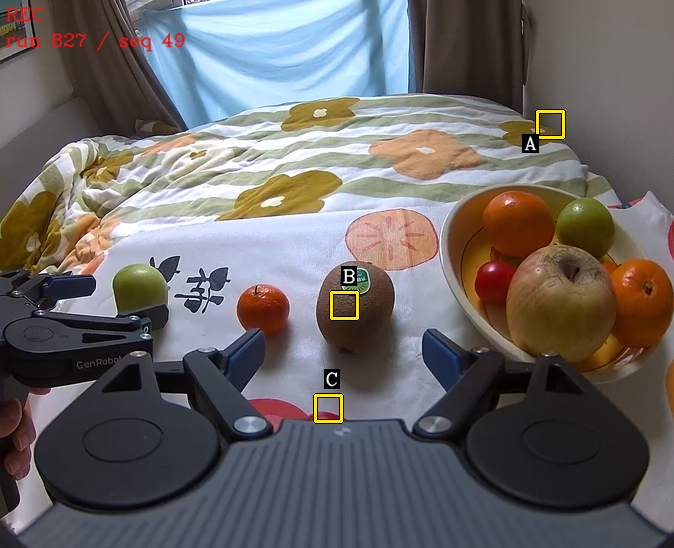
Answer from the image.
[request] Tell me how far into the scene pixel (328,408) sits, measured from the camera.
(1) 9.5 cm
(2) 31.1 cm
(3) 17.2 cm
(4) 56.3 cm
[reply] 3
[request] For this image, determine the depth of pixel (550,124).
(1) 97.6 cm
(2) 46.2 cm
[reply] 1
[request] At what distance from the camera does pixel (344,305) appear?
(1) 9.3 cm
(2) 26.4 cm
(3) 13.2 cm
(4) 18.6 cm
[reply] 4
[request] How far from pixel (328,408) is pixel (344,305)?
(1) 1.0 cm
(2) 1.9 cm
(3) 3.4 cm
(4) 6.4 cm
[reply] 4
